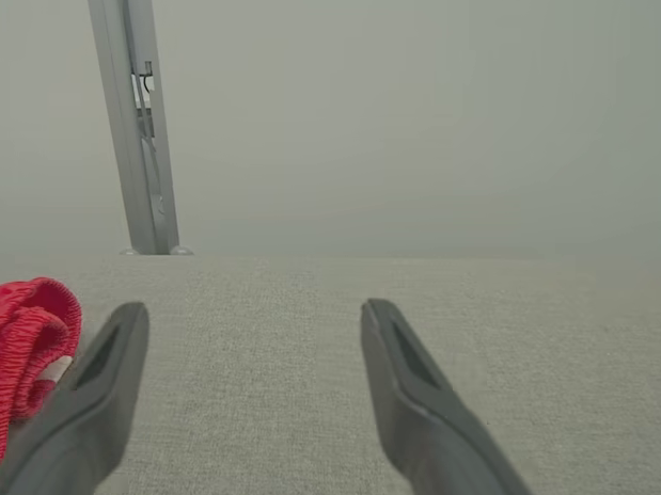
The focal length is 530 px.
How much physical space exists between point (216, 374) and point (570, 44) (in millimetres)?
585

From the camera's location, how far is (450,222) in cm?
74.6

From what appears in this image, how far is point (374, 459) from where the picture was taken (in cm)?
24.4

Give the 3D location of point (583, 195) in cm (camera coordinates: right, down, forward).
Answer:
(32.1, -6.6, 73.0)

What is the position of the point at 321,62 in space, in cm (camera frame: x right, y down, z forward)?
(-1.3, -22.9, 65.9)

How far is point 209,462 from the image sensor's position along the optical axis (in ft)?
0.764

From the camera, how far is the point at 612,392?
30.8 centimetres

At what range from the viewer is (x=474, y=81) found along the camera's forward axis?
2.206 feet

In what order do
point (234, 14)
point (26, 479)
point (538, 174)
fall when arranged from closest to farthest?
1. point (26, 479)
2. point (234, 14)
3. point (538, 174)

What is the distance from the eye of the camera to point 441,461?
2.84 inches

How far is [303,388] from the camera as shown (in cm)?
28.7

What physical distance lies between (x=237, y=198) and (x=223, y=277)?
0.332m

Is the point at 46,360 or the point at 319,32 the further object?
the point at 319,32

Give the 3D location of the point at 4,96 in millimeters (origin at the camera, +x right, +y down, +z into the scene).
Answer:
(-432, -204, 644)

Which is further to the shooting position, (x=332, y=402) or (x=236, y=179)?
(x=236, y=179)

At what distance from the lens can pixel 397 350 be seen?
9.1 centimetres

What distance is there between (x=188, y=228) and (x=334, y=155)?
0.236 meters

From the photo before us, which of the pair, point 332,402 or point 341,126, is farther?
point 341,126

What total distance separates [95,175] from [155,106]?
0.427 feet

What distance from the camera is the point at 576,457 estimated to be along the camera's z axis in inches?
10.14

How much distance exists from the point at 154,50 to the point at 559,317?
0.551 m

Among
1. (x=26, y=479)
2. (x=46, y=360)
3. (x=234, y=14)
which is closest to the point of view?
(x=26, y=479)

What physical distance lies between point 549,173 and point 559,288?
0.330 m
